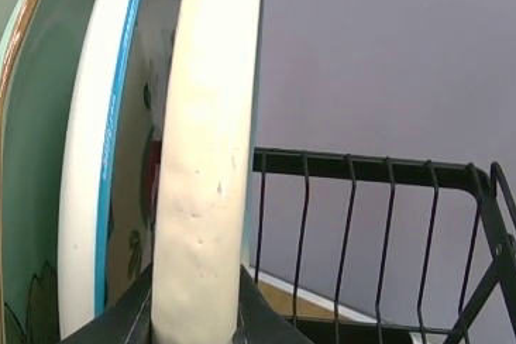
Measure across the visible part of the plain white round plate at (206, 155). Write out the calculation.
Actual span ≈ 1.6 cm
Edge pixels: (158, 198), (246, 204)
Span in pixels = sqrt((246 - 158)^2 + (204 - 198)^2) = 88 px
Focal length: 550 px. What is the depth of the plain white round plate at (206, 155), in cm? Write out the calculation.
Distance from the camera = focal length * actual span / span in pixels = 550 * 1.6 / 88 = 10.0 cm
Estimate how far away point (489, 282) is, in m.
0.287
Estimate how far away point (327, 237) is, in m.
0.538
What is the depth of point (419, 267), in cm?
51.1
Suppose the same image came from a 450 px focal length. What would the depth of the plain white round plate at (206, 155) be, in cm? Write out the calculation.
Distance from the camera = focal length * actual span / span in pixels = 450 * 1.6 / 88 = 8.2 cm
